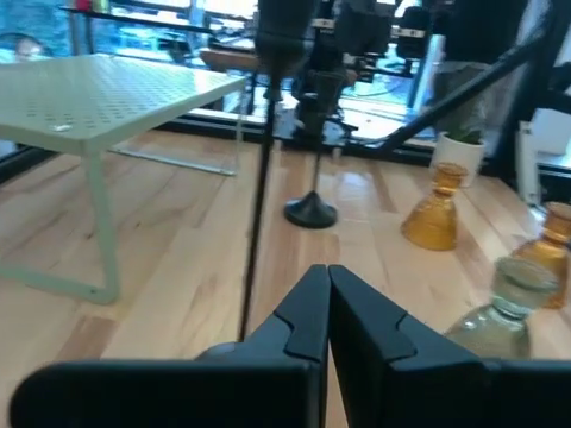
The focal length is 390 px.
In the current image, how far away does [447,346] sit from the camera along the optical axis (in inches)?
2.41

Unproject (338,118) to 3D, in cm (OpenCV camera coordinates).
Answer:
(10.6, -19.0, 76.8)

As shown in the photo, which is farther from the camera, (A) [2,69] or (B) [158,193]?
(B) [158,193]

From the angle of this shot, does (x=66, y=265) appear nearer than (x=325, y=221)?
Yes

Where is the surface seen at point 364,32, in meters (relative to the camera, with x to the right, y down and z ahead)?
(0.100, -0.228, 0.482)

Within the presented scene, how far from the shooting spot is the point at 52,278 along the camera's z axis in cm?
33.7

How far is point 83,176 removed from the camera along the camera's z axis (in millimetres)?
525

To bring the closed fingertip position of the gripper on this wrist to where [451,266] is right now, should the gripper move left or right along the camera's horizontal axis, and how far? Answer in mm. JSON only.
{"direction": "right", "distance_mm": 176}

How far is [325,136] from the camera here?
2.377 feet

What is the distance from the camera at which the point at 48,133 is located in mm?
259

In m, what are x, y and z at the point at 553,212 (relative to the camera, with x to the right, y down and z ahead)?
(0.264, -0.002, 0.369)

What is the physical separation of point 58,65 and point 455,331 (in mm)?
493

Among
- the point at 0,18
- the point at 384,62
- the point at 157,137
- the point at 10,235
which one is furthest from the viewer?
the point at 0,18

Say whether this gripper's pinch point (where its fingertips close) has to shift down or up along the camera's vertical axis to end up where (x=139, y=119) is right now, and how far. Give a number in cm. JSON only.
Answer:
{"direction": "up", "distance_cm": 9.6}

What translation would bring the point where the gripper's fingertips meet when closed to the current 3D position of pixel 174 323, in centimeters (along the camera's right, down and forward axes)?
(-10.1, 6.8, 20.0)

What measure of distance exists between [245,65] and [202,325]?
1.785m

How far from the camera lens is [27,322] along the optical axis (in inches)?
11.51

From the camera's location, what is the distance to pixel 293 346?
0.202 feet

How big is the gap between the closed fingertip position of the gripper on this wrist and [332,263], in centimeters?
30.6

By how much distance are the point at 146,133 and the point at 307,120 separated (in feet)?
0.969

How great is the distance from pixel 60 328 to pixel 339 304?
0.283 meters

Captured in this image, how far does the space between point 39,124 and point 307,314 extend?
27.6 centimetres

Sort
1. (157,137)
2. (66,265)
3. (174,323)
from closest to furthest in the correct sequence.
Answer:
(174,323), (66,265), (157,137)

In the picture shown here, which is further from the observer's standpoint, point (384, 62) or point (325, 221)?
point (384, 62)

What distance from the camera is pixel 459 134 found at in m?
0.649

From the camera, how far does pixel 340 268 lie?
0.342ft

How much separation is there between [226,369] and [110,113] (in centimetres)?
32.5
